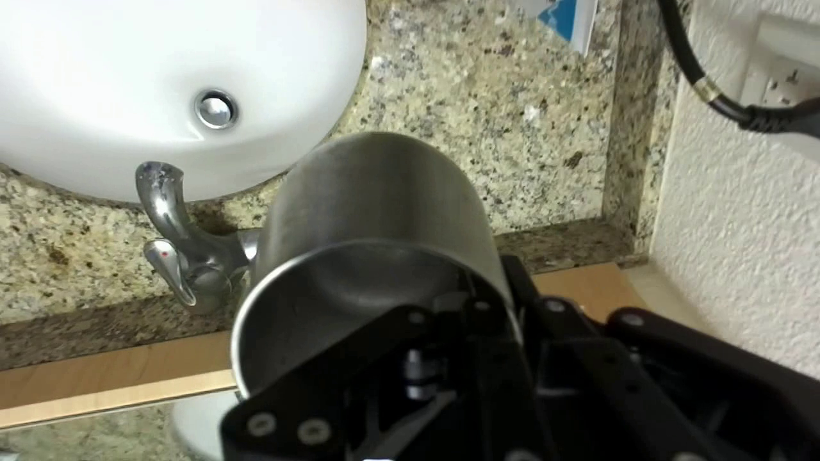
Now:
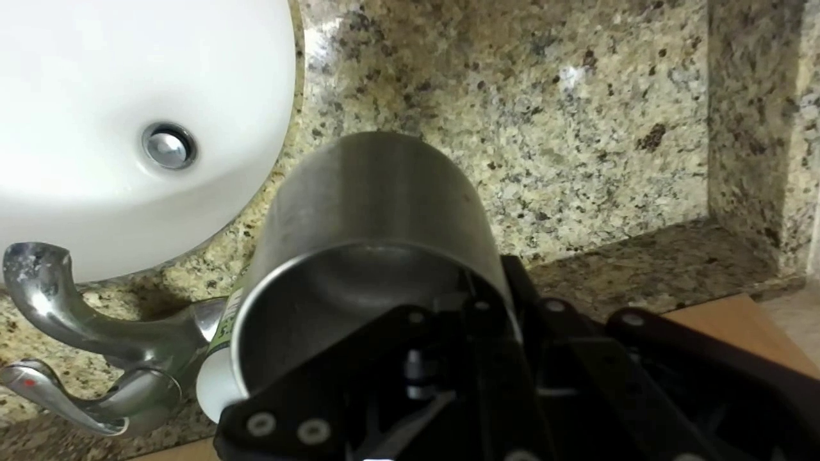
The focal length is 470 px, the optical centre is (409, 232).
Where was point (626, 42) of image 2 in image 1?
[566, 98]
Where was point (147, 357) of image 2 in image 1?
[209, 261]
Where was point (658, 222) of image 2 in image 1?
[570, 216]
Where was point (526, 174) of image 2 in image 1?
[493, 171]
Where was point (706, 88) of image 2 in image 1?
[608, 134]
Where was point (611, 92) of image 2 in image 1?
[553, 127]
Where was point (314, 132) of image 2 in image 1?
[362, 119]
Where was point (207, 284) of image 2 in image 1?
[254, 217]
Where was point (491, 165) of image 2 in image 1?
[472, 161]
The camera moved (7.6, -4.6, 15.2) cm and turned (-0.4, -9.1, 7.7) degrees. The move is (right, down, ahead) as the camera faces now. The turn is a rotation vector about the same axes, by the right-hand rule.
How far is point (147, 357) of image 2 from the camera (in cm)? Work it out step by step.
Match in image 1: (209, 261)
Lens distortion: small
With the camera's turn undone = (209, 261) rotated by (0.4, 9.1, -7.7) degrees = (297, 277)
Shift in x = 297 − 147 = 150 px
Pixels from centre = 297 − 409 = -112 px
Depth = (focal length × move right − pixels from centre × move ahead) ÷ shift = (470 × 7.6 − (-112) × 15.2) ÷ 150 = (3572 − (-1702.4)) ÷ 150 = 5274.4 ÷ 150 = 35.2 cm
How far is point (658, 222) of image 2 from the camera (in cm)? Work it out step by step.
Match in image 1: (570, 216)
Lens distortion: small
With the camera's turn undone = (570, 216) rotated by (0.4, 9.1, -7.7) degrees = (655, 183)
Shift in y = 183 − 222 = -39 px
Pixels from centre = 183 − 232 = -49 px
Depth = (focal length × move down − pixels from centre × move ahead) ÷ shift = (470 × (-4.6) − (-49) × 15.2) ÷ (-39) = (-2162 − (-744.8)) ÷ (-39) = -1417.2 ÷ (-39) = 36.3 cm
